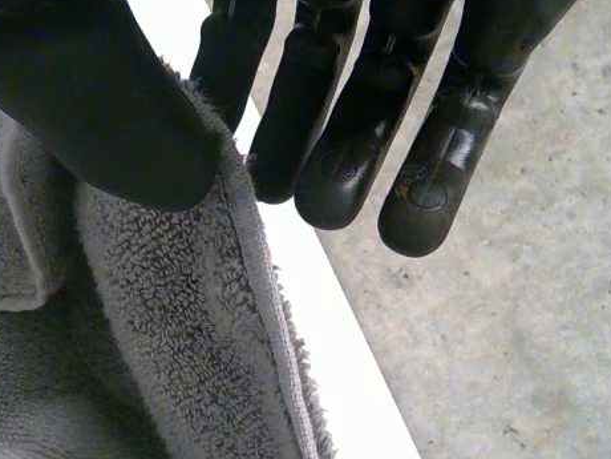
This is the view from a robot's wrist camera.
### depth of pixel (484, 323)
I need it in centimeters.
60.3 centimeters from the camera.

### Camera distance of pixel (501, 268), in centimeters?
Its depth is about 59.6 centimeters.

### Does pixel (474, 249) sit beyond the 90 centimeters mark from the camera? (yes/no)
No

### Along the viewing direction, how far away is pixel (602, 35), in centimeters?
The camera is 56.5 centimeters from pixel (602, 35).

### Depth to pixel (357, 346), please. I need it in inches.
It's 24.3 inches away.

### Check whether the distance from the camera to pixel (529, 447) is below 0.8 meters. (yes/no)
Yes

